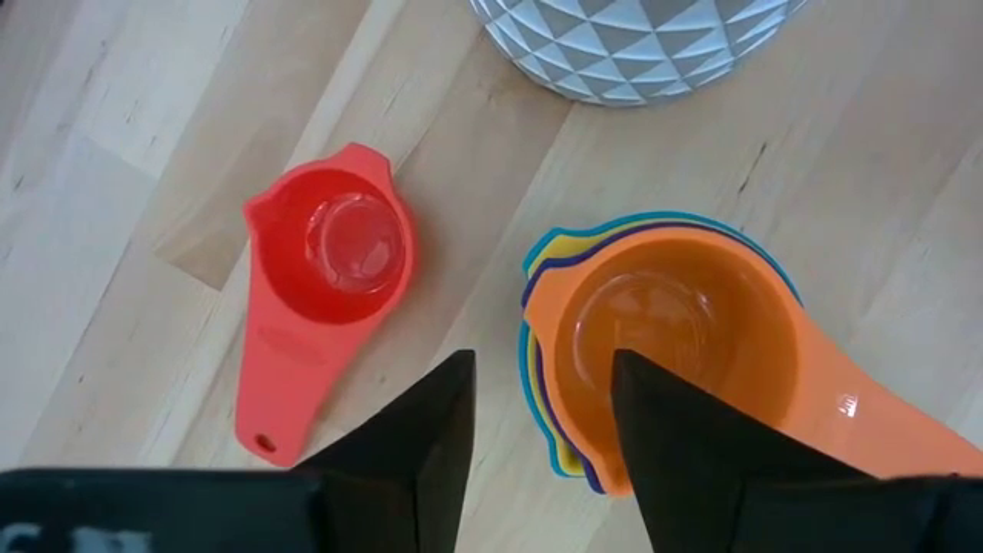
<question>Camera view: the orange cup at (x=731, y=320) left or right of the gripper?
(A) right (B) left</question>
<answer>A</answer>
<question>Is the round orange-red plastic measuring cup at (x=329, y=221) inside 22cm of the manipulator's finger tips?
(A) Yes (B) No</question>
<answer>A</answer>
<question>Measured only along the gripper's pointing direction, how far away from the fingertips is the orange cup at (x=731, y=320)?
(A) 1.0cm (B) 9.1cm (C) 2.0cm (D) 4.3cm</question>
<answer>D</answer>
